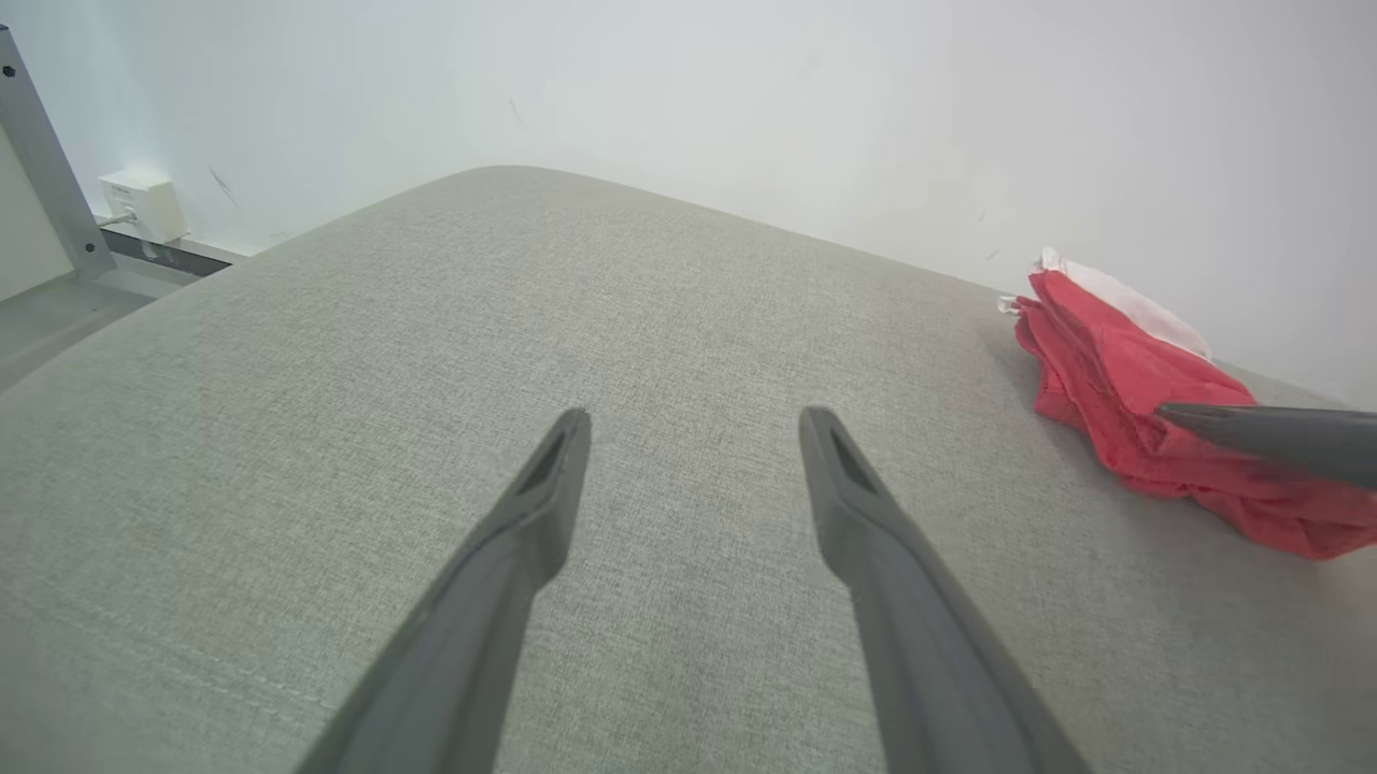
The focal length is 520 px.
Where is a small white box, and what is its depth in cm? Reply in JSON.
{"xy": [136, 191], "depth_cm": 72.3}
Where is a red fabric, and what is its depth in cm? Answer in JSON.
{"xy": [1116, 372], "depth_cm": 24.9}
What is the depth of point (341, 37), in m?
0.594
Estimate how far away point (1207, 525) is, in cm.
25.2
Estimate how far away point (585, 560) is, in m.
0.201
